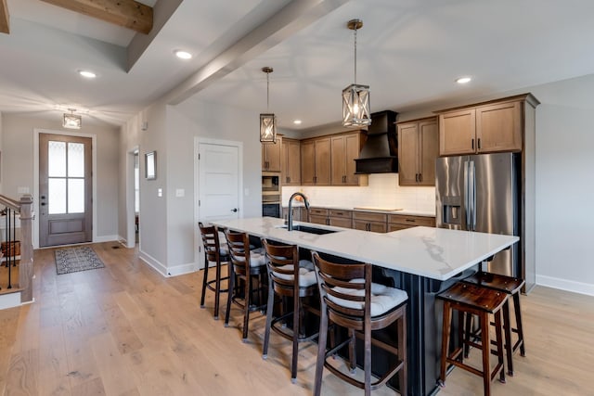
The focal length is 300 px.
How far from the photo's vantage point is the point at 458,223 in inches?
155

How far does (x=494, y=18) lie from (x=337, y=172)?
3843mm

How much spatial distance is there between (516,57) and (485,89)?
1.02 m

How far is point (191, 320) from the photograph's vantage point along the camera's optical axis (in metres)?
2.94

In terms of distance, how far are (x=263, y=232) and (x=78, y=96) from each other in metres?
3.75

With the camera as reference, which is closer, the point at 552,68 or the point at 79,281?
the point at 552,68

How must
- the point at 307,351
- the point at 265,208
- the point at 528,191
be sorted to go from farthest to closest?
the point at 265,208 → the point at 528,191 → the point at 307,351

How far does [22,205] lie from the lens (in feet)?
10.9

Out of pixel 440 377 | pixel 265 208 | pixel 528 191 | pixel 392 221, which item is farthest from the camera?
pixel 265 208

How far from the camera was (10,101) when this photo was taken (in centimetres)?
459

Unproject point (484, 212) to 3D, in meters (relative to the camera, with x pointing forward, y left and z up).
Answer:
(3.71, -2.31, -0.18)

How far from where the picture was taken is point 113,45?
335 centimetres

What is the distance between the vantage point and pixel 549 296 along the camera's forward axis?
138 inches

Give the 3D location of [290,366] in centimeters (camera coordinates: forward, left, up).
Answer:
(219, 5, -122)

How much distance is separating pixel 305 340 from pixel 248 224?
1394 mm

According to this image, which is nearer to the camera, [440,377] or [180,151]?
[440,377]

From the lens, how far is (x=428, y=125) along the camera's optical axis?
4.64 meters

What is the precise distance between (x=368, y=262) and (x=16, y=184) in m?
7.04

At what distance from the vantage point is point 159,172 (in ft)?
14.7

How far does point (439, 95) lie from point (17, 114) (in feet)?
24.0

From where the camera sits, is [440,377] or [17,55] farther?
[17,55]

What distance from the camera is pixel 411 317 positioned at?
1.84 meters

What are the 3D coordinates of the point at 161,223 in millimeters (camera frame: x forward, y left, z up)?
(4453, 1994, -384)
